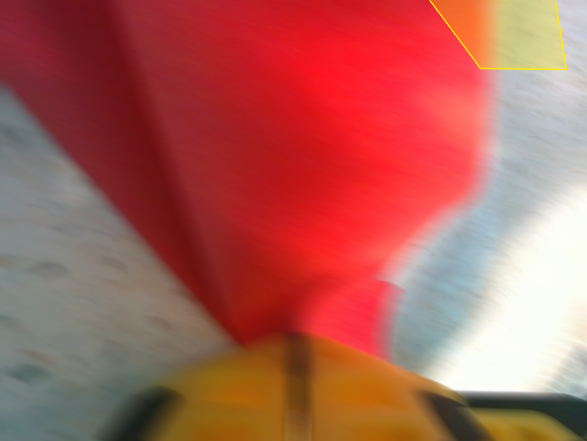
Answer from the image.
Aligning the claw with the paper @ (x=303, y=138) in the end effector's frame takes 0 inches right and 2 inches up.
